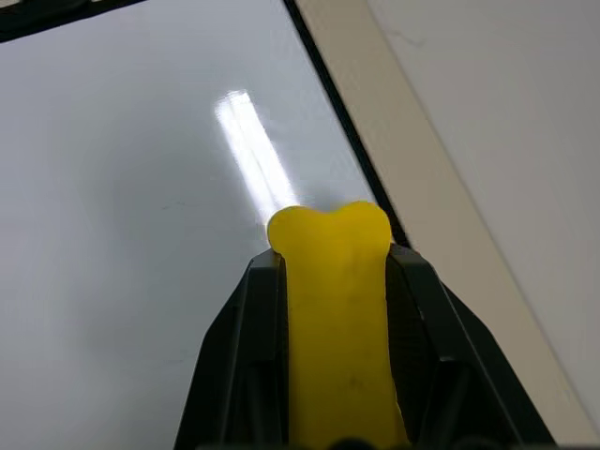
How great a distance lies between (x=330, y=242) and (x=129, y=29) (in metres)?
0.108

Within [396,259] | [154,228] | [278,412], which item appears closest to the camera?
[278,412]

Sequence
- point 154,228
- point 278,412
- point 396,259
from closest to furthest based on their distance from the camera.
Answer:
point 278,412 < point 396,259 < point 154,228

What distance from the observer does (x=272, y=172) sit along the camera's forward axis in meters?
0.122

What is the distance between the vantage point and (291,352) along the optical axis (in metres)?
0.083

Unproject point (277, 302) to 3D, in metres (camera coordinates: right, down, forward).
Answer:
(-0.004, 0.015, 0.072)

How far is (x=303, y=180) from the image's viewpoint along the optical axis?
0.122m

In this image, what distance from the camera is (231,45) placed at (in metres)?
0.130

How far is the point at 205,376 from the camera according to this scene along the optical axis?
2.41 inches

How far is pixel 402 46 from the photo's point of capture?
0.137 metres

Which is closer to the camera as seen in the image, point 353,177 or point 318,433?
point 318,433

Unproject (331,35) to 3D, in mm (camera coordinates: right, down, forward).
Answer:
(13, -69, 134)

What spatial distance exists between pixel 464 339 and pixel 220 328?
43mm

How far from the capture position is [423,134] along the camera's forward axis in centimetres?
12.7

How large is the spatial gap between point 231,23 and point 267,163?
5.4 centimetres

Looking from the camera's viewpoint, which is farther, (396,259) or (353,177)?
(353,177)

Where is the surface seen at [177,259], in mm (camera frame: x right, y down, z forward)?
(-37, 10, 114)

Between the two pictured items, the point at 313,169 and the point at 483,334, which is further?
the point at 313,169

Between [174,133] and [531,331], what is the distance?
0.131 metres

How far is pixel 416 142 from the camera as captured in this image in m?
0.126

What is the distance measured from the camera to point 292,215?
0.294 feet

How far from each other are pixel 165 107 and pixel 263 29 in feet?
0.147

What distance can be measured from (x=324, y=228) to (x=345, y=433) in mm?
45
